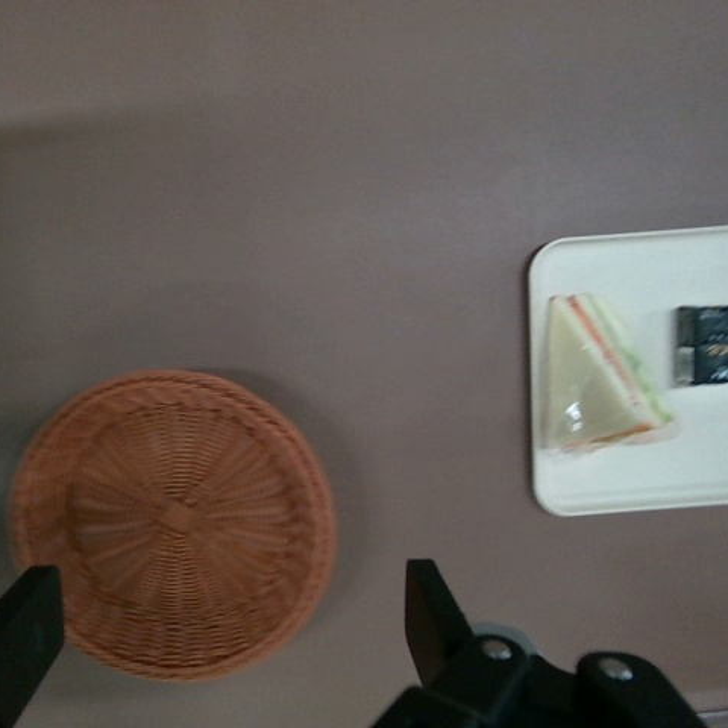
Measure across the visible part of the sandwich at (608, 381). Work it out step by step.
Physical span: about 13.2 cm
Edges: (608, 305), (608, 443)
Apparent span = 443 - 305 = 138 px
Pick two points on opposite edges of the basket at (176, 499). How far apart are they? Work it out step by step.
Physical span: about 29.2 cm
Edges: (86, 392), (266, 654)
Apparent span = sqrt((266 - 86)^2 + (654 - 392)^2) = 318 px
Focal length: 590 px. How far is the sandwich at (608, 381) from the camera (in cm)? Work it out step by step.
Depth = focal length * physical span / apparent span = 590 * 13.2 / 138 = 56.4 cm
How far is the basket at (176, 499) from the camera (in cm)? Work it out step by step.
Depth = focal length * physical span / apparent span = 590 * 29.2 / 318 = 54.2 cm
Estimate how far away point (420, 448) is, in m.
0.572
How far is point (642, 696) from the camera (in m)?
0.091
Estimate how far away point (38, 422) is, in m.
0.571
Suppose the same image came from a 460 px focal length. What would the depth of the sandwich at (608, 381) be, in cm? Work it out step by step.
Depth = focal length * physical span / apparent span = 460 * 13.2 / 138 = 44.0 cm
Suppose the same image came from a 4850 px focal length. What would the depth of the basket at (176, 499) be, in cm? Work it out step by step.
Depth = focal length * physical span / apparent span = 4850 * 29.2 / 318 = 445.3 cm
